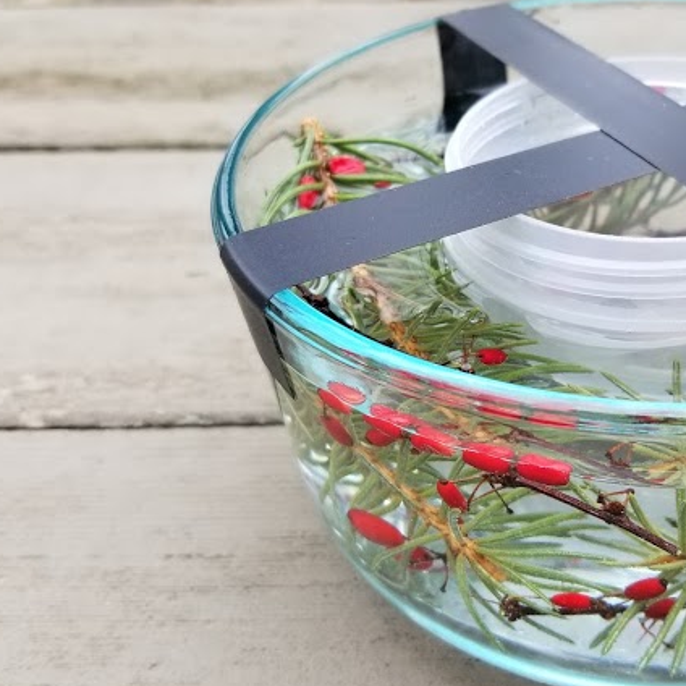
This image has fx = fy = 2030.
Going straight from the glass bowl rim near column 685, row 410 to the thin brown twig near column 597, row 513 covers 3 cm.
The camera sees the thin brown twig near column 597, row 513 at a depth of 37 cm.
